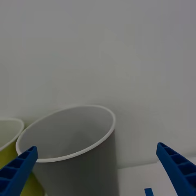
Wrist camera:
Work out how far the gray bin at [76, 164] is from the surface at [177, 23]. (in centimeters) Digits only.
Answer:
36.4
For this photo, is the gray bin at [76, 164] or the surface at [115, 173] closer to the camera?
Answer:
gray bin at [76, 164]
Guess how far the surface at [60, 109] is from the lens. (in centimeters) Digits only.
Answer:
43.9
Depth of the surface at [73, 10] from the viewer (centimeters)? Digits only.
Answer:
35.9
How far away from the viewer does the surface at [177, 23] sit (centimeters)? Digits only.
Answer:
36.4
Distance of the surface at [96, 52] from the lens (centimeters)? Digits only.
Answer:
38.6
